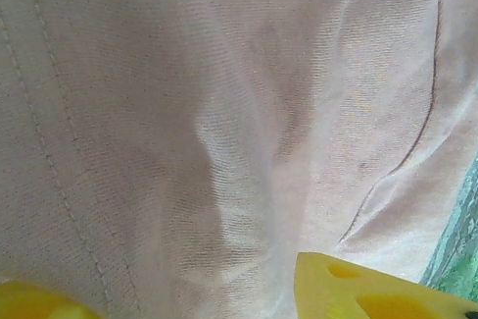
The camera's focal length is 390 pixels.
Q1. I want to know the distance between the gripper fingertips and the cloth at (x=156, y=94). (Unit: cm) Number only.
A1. 4.6

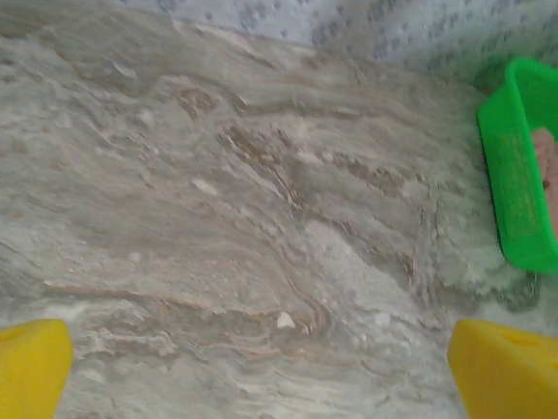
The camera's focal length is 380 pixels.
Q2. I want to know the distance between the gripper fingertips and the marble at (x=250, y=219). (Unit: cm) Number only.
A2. 36.3

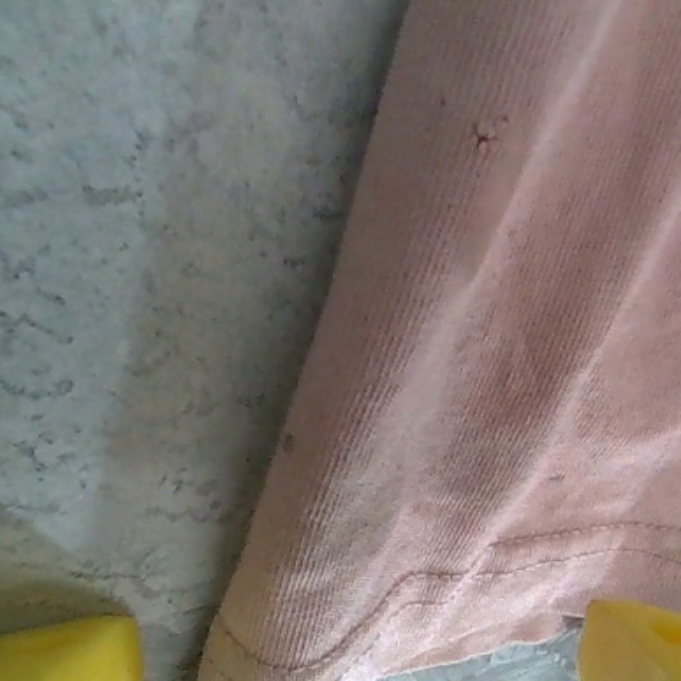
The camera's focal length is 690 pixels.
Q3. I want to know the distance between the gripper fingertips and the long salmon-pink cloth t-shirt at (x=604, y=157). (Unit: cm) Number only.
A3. 6.9

